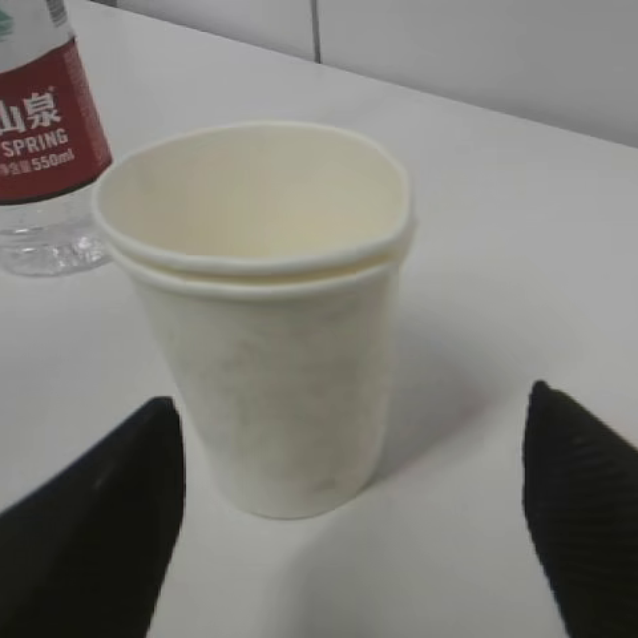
Q1. Give me the range from the camera to the bottle at x=19, y=134. Round it.
A1. Roughly 25 cm from the viewpoint.

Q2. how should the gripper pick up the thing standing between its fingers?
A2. squeeze the sides gently and evenly so the thin paper walls don't get crushed.

Q3. To get the tool pointing straight at the cup at x=263, y=332, which way do I go and by how much? Round it.
A3. The offset is 2 cm left and 1 cm up.

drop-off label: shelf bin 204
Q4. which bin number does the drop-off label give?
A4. bin 204

Q5. Exercise: find the lateral displacement from the fingertips to the bottle at x=19, y=134. Round it.
A5. Something like 12 cm left.

Q6. What is the distance between the camera and the cup at x=263, y=332? Round it.
A6. It's roughly 14 cm from the lens.

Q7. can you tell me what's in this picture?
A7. white paper cups nested together stand on a white surface between two dark gripper fingers, with part of a clear plastic bottle with a red label behind them.

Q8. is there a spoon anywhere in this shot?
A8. no, there's no spoon in view.

